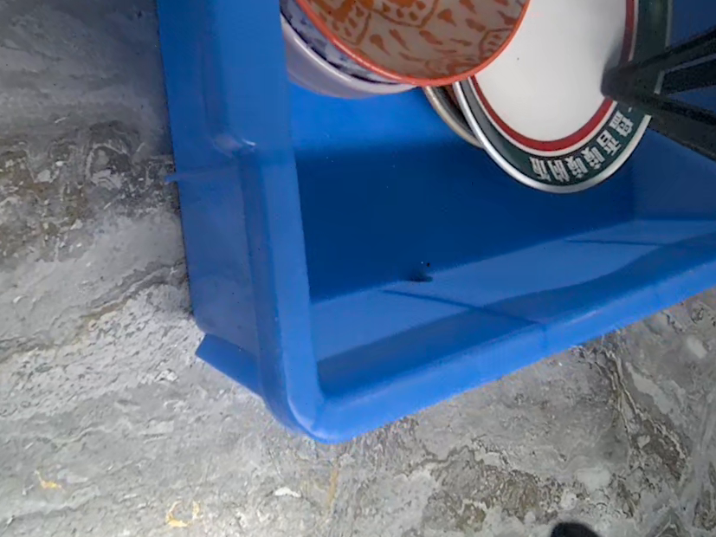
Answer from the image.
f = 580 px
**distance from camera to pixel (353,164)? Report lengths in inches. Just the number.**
11.2

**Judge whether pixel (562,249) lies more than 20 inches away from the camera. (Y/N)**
N.

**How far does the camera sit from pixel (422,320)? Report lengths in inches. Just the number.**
9.3

